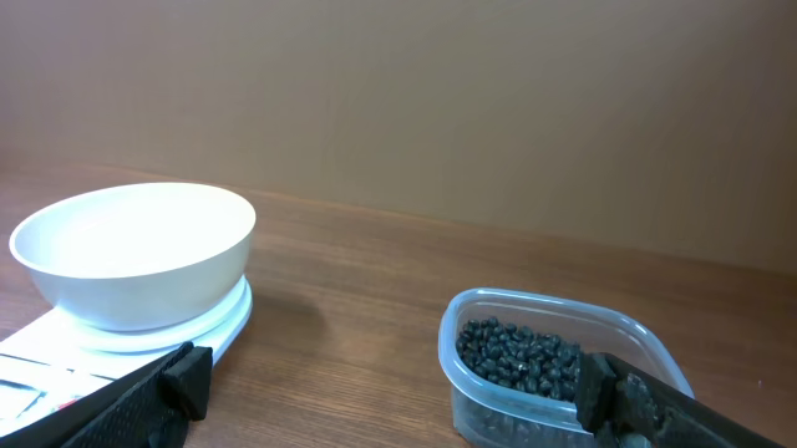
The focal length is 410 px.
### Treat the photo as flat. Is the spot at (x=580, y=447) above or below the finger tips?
Below

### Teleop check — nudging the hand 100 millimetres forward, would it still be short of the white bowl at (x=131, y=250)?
Yes

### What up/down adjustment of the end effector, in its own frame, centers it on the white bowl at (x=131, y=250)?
109 millimetres down

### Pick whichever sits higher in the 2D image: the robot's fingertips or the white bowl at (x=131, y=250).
The white bowl at (x=131, y=250)

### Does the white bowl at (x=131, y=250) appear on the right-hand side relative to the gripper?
No

